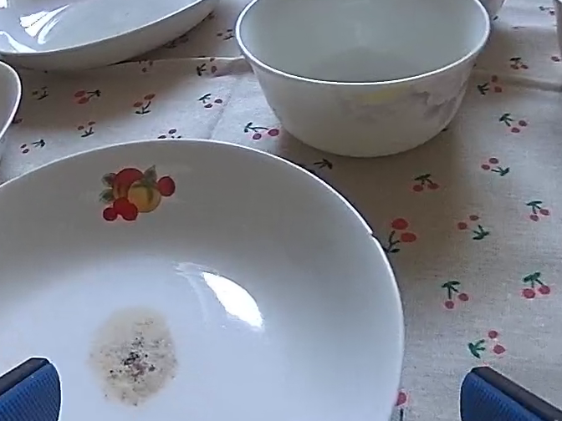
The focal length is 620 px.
Would a gripper nudging the brown stain straight to the image's vertical midline push it left or right?
right

Would it be wrong to say the brown stain is in the left half of the picture?
no

